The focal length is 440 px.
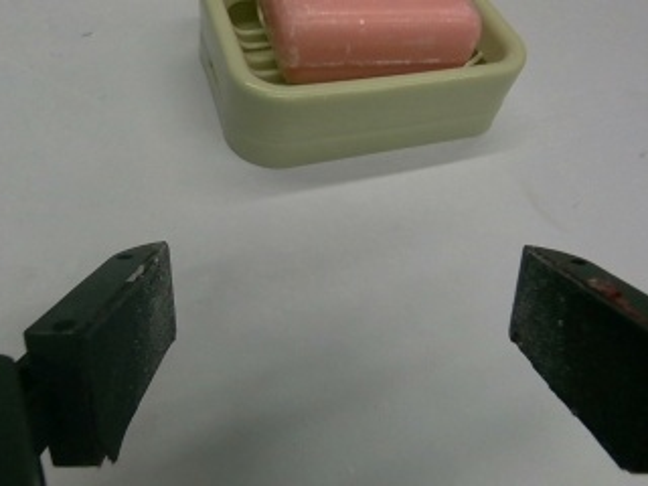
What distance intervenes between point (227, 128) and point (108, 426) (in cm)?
12.3

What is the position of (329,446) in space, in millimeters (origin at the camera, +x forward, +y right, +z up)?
(124, 1, -58)

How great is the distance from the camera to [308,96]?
0.147m

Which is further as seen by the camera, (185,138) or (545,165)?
(545,165)

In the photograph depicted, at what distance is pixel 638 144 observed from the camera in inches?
8.45

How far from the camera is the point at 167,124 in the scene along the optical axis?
17.2 cm

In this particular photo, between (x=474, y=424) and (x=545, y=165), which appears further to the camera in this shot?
(x=545, y=165)

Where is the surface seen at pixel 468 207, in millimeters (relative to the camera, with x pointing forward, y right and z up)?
(177, 57, 14)

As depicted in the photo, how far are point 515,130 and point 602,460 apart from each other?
0.445 feet

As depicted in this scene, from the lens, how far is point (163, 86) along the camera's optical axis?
18.2 cm

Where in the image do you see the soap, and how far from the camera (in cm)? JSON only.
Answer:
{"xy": [371, 33], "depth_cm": 15.5}

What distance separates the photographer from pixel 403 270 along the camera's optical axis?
0.517 ft

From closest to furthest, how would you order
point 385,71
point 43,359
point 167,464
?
point 43,359 → point 167,464 → point 385,71

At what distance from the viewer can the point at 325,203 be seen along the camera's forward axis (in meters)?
0.166

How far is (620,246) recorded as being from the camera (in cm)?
18.1

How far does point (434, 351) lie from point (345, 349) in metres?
0.029

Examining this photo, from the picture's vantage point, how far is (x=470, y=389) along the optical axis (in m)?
0.140

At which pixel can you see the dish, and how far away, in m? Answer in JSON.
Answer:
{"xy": [367, 114], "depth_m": 0.162}

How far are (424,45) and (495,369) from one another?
0.116 m
